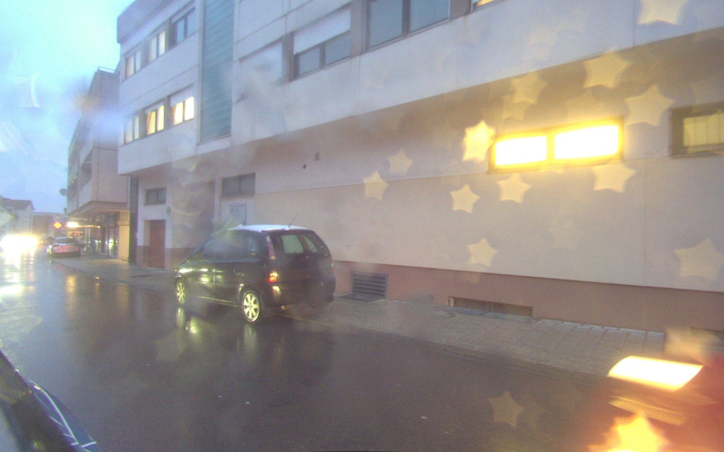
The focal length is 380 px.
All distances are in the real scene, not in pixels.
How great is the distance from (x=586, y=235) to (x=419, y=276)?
3.20m

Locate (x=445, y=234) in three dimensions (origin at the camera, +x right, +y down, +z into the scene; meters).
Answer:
(1.80, 0.19, 7.60)

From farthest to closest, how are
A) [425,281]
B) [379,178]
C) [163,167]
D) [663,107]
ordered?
[163,167], [379,178], [425,281], [663,107]

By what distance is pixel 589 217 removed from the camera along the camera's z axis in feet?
19.6

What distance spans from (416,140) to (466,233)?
227cm

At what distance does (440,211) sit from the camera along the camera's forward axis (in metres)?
7.66

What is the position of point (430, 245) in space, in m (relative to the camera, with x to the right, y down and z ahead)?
(1.54, 0.42, 7.82)

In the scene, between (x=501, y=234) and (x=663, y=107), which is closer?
(x=663, y=107)

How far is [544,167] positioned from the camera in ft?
21.1

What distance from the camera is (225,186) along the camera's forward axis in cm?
1337

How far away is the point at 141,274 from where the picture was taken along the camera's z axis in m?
15.9

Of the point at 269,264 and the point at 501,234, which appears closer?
the point at 269,264

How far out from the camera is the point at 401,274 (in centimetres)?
829

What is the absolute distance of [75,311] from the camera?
7535 millimetres

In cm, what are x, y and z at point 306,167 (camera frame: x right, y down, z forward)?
(-138, -155, 1041)

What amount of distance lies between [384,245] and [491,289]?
8.36 ft

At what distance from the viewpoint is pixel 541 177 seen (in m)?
6.46

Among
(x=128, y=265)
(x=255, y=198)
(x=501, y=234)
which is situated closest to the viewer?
(x=501, y=234)

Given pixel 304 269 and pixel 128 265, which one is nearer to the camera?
pixel 304 269

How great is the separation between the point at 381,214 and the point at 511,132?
10.5ft

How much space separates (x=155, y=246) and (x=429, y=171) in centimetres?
1446

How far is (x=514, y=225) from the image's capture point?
6.72 m

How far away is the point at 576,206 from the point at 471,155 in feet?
6.81
